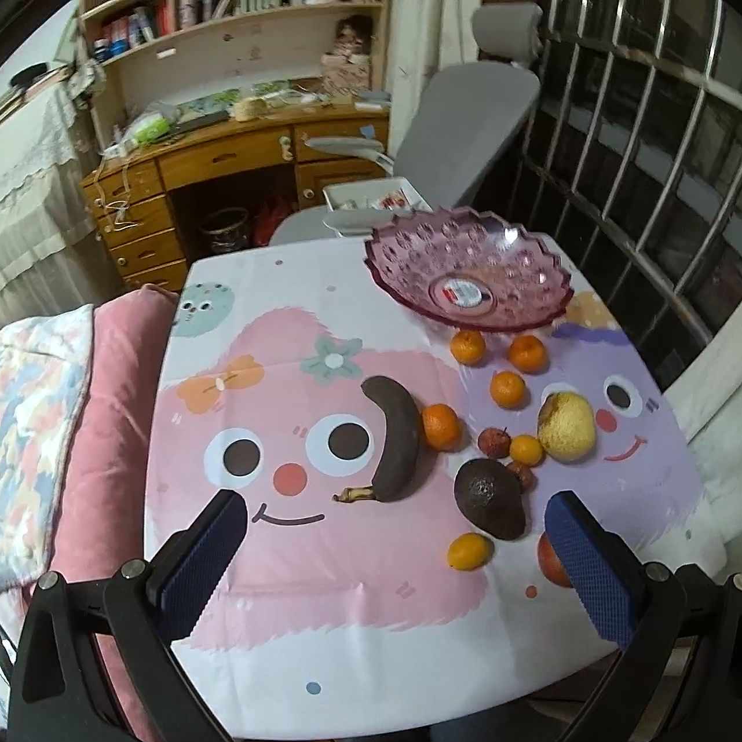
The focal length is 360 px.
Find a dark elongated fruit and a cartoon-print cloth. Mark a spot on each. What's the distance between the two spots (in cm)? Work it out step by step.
Dark elongated fruit: pixel (395, 471), depth ≈ 30.7 cm
Cartoon-print cloth: pixel (337, 626), depth ≈ 25.5 cm
Offset across the image ≈ 13.9 cm
Depth offset = 30.7 − 25.5 = 5.2 cm
Distance = √(offset across the image² + depth offset²) = √(13.9² + 5.2²) = 14.8 cm
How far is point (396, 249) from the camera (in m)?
0.472
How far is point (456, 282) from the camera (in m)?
0.493
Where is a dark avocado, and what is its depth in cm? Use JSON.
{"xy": [488, 497], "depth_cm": 28.2}
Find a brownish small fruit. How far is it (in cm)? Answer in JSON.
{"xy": [492, 440], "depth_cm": 33.6}
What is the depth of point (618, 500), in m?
0.324
